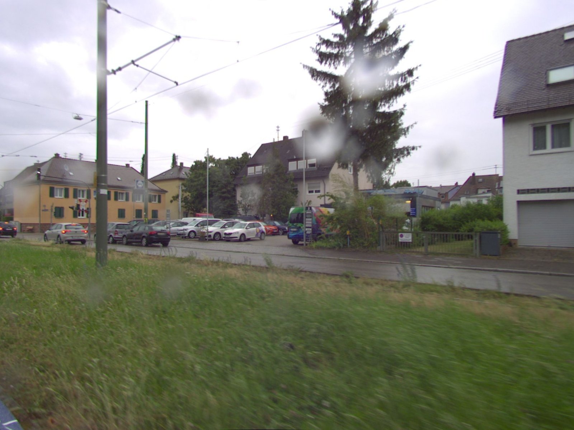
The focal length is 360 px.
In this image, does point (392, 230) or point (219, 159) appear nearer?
point (392, 230)

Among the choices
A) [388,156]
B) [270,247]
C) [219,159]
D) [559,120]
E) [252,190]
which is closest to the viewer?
[559,120]

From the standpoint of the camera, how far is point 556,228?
16.8 metres

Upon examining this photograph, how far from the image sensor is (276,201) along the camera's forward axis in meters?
44.1

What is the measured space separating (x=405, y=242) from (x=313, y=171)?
85.2 feet

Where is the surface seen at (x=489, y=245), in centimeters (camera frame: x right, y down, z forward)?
(840, 125, 1549)

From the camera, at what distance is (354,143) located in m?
20.4

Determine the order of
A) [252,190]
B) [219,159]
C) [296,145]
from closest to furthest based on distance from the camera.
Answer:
[252,190]
[296,145]
[219,159]

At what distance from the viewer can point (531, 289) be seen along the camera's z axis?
17145mm

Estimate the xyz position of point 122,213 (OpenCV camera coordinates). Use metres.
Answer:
(-26.23, -0.19, 55.47)

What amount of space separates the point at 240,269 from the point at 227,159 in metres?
50.6

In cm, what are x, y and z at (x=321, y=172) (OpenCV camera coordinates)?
(415, -508, 4380)

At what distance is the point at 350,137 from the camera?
19.5 meters

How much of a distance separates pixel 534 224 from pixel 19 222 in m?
60.5

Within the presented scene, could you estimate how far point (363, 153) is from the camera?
20.0 meters

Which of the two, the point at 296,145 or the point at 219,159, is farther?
the point at 219,159

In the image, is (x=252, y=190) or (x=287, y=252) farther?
(x=252, y=190)

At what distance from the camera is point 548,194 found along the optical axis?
54.9 feet

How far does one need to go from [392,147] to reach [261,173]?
109ft

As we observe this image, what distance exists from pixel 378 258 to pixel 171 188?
60.5 metres

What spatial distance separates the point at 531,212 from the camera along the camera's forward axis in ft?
57.0

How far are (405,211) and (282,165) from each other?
2582 centimetres

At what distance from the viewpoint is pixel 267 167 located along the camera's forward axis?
45.1 m
